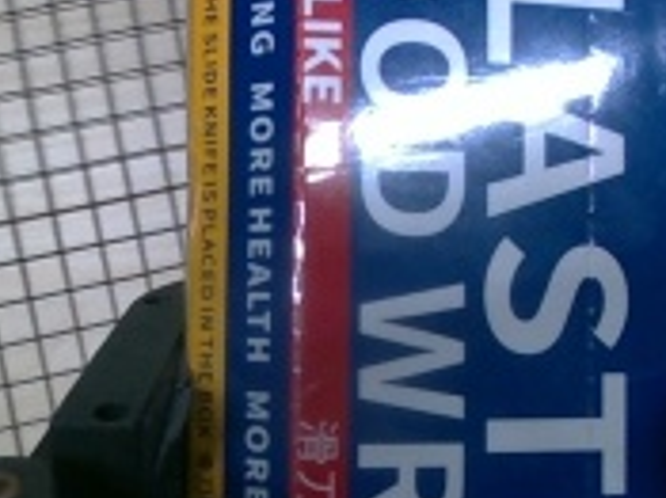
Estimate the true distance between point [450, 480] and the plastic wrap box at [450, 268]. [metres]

0.021 m

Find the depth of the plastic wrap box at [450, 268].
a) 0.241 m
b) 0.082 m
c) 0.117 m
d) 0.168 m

b

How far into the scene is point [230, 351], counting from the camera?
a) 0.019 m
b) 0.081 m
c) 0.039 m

b

